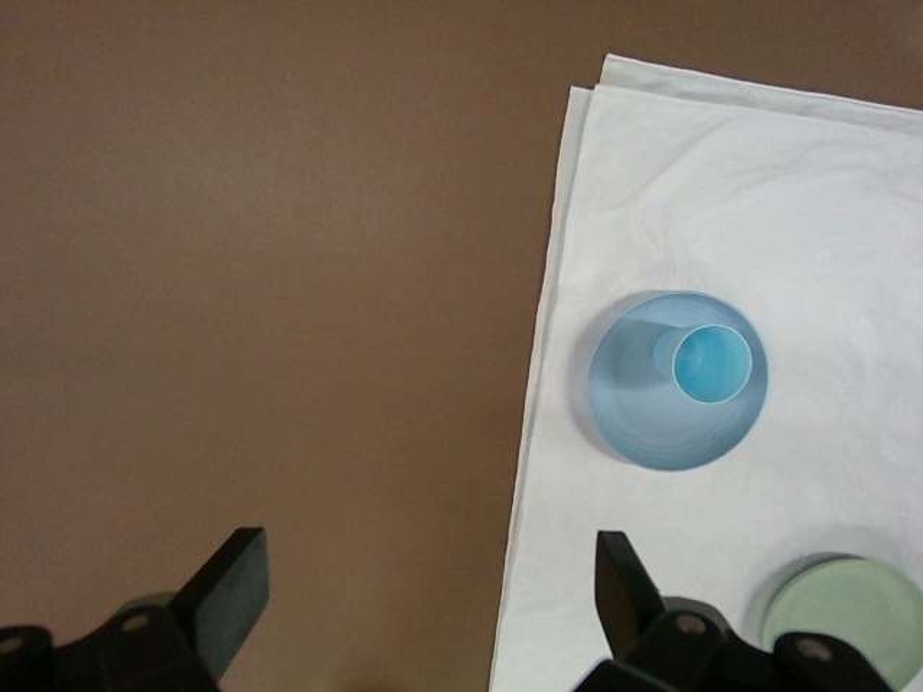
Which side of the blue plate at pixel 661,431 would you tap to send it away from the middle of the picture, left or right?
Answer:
left
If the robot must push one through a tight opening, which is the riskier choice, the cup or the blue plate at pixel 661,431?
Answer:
the blue plate
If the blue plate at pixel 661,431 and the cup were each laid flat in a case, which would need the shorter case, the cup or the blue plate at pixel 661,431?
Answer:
the cup
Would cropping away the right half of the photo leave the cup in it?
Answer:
no
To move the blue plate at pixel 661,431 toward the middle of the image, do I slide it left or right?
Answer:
left
